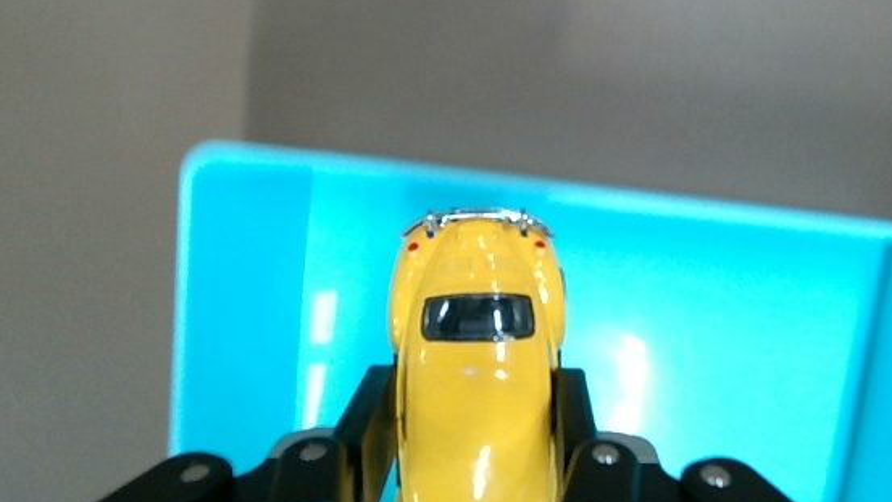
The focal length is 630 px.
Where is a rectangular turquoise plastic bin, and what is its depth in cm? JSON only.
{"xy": [847, 355], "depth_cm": 32.1}
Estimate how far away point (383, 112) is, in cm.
31.6
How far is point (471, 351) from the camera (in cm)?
14.6
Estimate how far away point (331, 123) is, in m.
0.318
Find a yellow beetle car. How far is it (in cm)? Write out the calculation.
Location: (478, 299)
Opposite edges: (397, 385), (552, 385)
Apparent size = 552 − 397 = 155 px
Physical size ≈ 3.7 cm
Distance = focal length × physical size / apparent size = 630 × 3.7 / 155 = 15.0 cm
